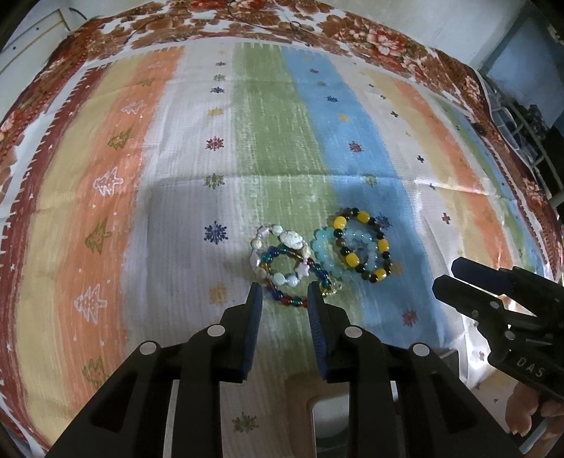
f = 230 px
[request] Which sits further from the lens, the surface at (184, 188) or the surface at (390, 138)?
[reply] The surface at (390, 138)
[request] The surface at (259, 220) and the surface at (275, 71): which one is nearer to the camera?
[reply] The surface at (259, 220)
[request] Tell me how far into the scene the surface at (236, 286) sits, measured from the camera. [m] Roughly is fine.
[reply] 0.19 meters
[request] For this image, is the camera closer to the surface at (253, 408) or not, when compared with the surface at (226, 365)? Write 1 for yes and 0 for no.
[reply] 0
[request] How far is the surface at (253, 408) located from the surface at (275, 71), in m? Roughly is fine.
[reply] 0.50 meters
